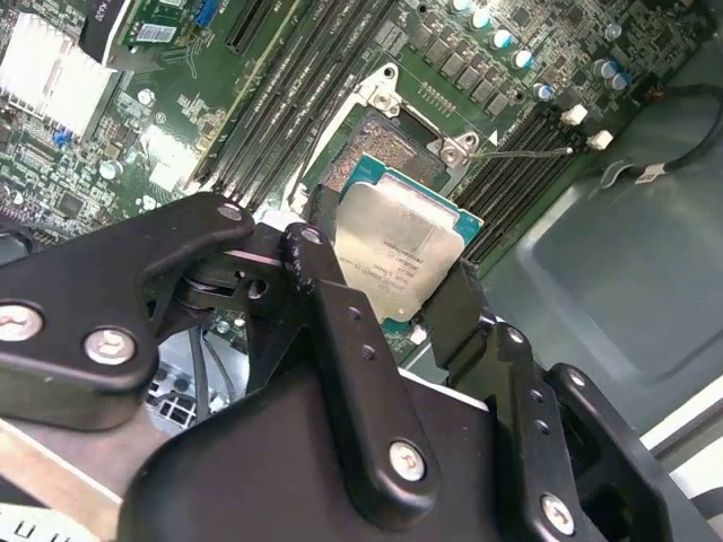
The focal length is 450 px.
Prompt: Depth estimate for the spot at pixel [358, 418], please. (in inches) Number only.
Response: 2.5

Prompt: How much more depth does the spot at pixel [393, 73] have than the spot at pixel [36, 417]? (in inches) Number only.
Response: 6.8

Prompt: At what distance from the camera does the spot at pixel [511, 111] appear? (in inches) Number only.
Response: 9.3

Prompt: How far is the spot at pixel [412, 87] from me, looking through this camera? (in inches) Number only.
Response: 9.1

Prompt: In this picture, how far from the camera is the spot at pixel [636, 150]? (in inches) Number only.
Response: 8.9

Prompt: Where along the depth axis is the spot at pixel [477, 40], counting from the camera? (in inches) Number only.
Response: 8.7

Prompt: Roughly how far is the spot at pixel [393, 73] from the spot at pixel [636, 150] in the actual scene? (in inches) Number only.
Response: 5.1

